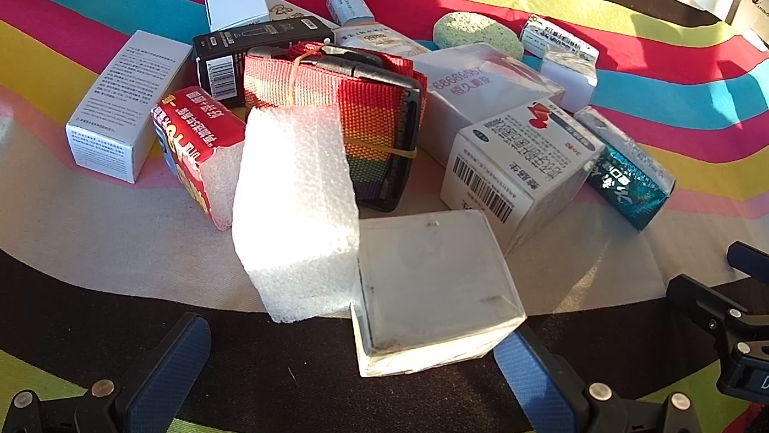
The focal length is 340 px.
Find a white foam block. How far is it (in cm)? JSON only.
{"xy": [295, 211], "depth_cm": 7.6}
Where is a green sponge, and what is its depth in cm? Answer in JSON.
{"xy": [460, 27], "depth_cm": 23.6}
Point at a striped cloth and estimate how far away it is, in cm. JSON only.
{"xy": [276, 390], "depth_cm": 10.0}
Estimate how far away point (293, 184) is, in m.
0.081
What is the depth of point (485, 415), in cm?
9.4
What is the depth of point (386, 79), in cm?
10.6
